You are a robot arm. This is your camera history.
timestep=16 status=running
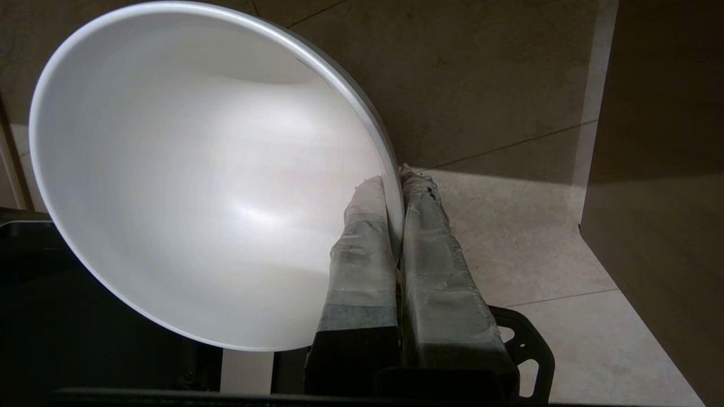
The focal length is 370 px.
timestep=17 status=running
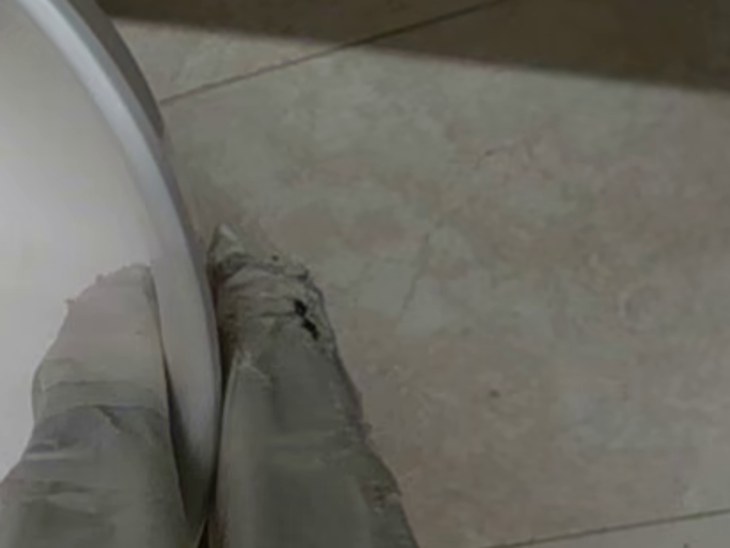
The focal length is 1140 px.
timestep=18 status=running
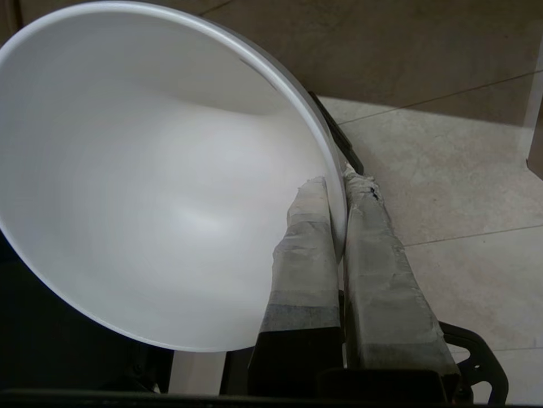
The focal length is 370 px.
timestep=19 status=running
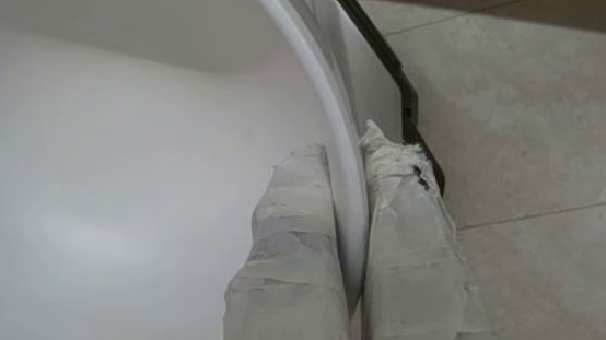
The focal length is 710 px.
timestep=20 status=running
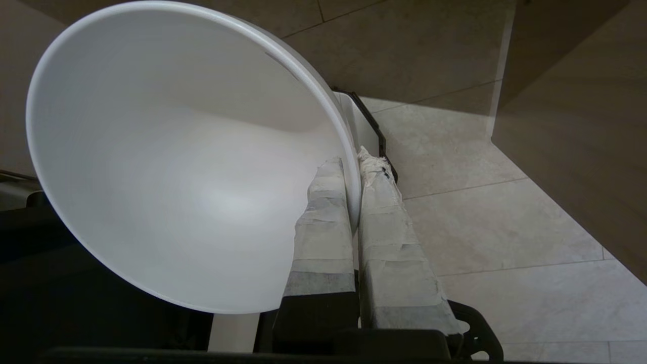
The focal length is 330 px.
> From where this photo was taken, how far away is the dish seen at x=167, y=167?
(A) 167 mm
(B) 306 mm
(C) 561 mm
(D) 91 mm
(A) 167 mm
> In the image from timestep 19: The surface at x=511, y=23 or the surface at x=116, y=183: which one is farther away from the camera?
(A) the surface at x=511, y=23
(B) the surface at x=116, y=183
(A) the surface at x=511, y=23
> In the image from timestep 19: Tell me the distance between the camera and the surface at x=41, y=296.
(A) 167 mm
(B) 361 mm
(A) 167 mm
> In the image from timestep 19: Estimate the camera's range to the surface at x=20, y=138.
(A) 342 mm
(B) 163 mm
(B) 163 mm
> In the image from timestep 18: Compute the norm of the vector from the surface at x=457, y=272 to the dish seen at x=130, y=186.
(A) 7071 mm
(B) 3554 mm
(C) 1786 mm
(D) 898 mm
(D) 898 mm
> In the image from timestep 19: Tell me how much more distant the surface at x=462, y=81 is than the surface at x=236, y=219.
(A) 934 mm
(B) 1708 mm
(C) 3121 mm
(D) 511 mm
(A) 934 mm
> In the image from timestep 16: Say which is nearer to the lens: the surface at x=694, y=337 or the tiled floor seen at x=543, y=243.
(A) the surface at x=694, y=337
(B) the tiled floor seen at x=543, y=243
(A) the surface at x=694, y=337
